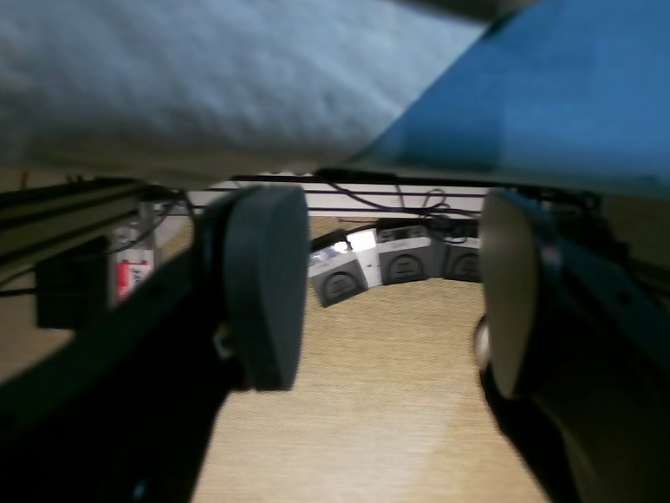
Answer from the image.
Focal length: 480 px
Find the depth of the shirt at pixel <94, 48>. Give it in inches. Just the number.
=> 5.3
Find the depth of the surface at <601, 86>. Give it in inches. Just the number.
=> 5.8
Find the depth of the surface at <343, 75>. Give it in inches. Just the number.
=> 5.4
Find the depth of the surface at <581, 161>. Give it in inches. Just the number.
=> 6.0
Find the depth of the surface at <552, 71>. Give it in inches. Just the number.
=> 5.7
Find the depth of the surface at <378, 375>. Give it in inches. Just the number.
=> 36.9
